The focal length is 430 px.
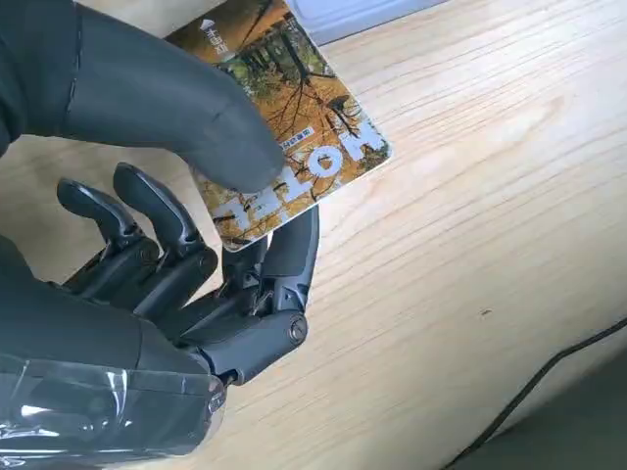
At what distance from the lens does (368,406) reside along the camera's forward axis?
271mm

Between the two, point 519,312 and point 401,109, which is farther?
point 519,312

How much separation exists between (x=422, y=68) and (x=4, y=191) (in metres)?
0.191

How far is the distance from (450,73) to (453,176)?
0.053m

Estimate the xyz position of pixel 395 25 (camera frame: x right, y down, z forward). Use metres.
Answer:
(0.036, -0.094, 0.194)

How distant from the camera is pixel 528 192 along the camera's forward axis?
264 mm

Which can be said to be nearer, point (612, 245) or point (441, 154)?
point (441, 154)

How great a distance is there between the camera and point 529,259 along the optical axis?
285mm

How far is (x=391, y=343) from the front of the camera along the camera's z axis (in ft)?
0.853

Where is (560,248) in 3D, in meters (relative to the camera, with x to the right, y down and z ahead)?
(0.163, 0.009, 0.294)

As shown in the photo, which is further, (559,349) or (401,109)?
(559,349)

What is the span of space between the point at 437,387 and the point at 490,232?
10.9cm

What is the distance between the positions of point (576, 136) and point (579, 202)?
45mm

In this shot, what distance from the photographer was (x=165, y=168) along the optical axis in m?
0.176

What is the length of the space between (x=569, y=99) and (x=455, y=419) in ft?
0.721

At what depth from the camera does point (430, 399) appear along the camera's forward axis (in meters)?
0.292

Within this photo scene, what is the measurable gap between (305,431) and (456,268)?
0.134 metres

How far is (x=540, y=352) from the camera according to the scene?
321mm

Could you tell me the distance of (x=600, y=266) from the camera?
0.318 meters

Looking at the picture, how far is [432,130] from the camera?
0.726ft

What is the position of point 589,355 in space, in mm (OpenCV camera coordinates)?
(206, 91, 335)
